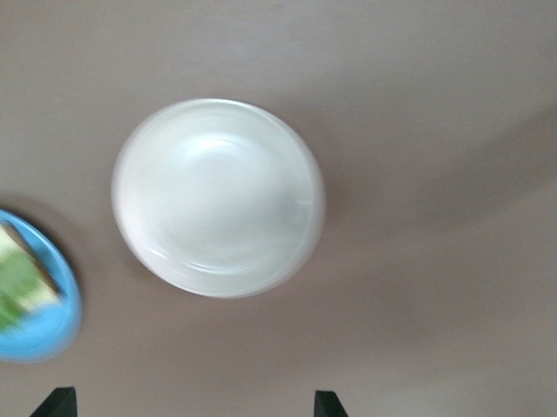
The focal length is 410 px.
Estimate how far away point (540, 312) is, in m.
0.43
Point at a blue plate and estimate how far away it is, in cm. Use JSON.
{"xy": [46, 328], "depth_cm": 49.1}
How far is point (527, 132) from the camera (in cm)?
35.8
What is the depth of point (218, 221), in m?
0.42
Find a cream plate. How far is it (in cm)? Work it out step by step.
Location: (218, 198)
Edge pixels: (112, 198), (324, 198)
Size in pixels = 324 - 112 = 212 px
Physical size ~ 21.3 cm
Depth = focal length * physical size / size in pixels = 410 * 21.3 / 212 = 41.2 cm
